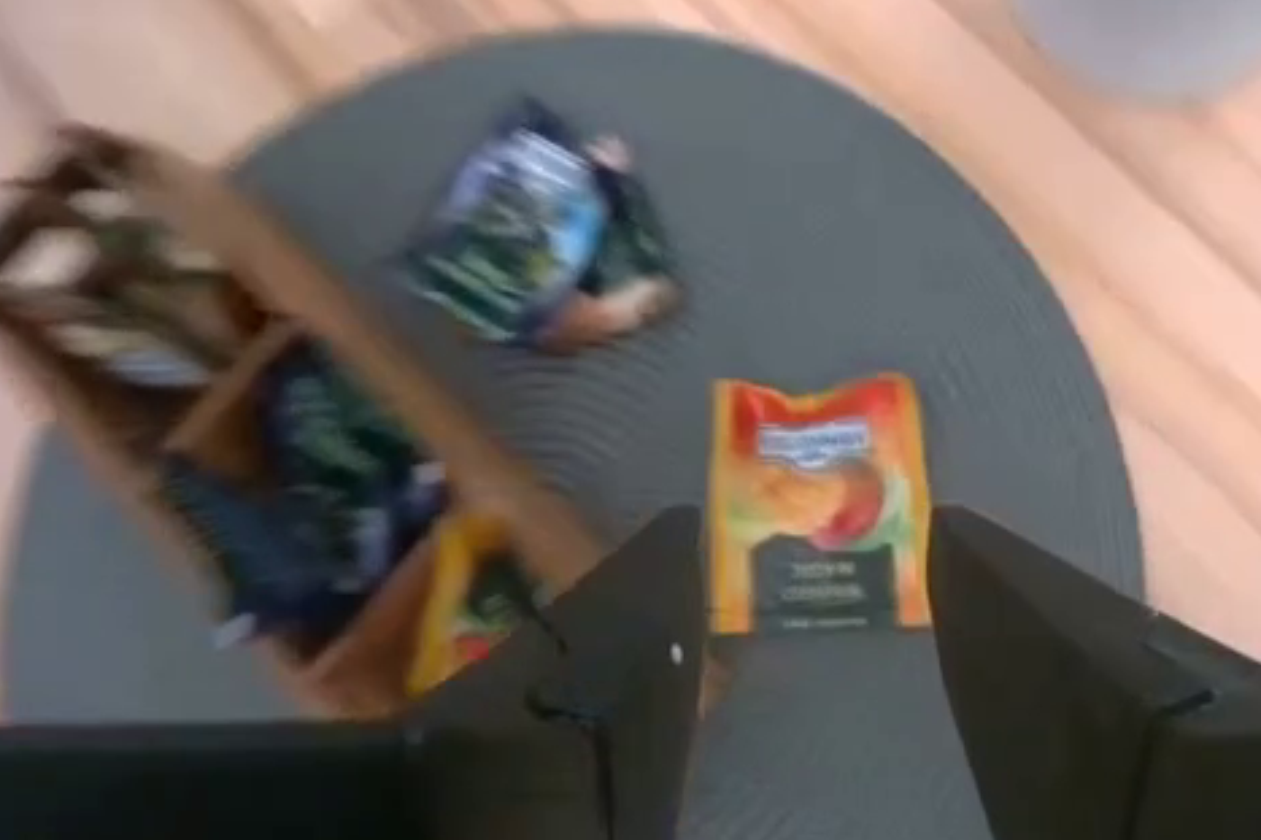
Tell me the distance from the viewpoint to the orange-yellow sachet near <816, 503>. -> Estimated at 26 cm.
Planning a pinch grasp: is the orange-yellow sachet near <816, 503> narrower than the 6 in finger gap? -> yes
